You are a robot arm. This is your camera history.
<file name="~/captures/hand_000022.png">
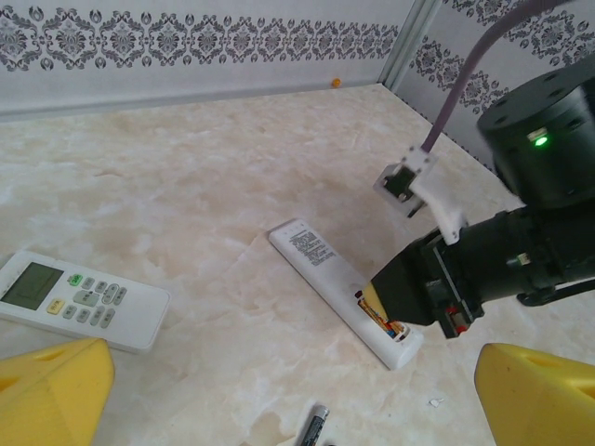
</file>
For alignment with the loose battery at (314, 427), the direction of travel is right.
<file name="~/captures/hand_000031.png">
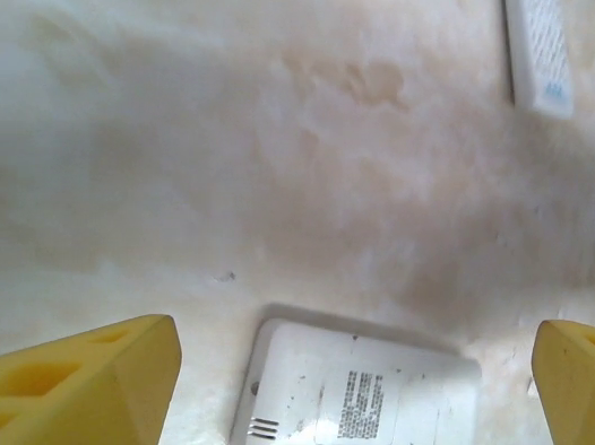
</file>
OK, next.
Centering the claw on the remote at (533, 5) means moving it 12.4 cm right and 4.5 cm up.
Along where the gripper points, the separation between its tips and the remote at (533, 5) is 26.6 cm.
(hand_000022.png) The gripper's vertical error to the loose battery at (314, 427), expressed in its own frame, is 18.7 cm down.
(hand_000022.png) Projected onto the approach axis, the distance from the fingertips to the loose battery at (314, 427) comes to 11.1 cm.
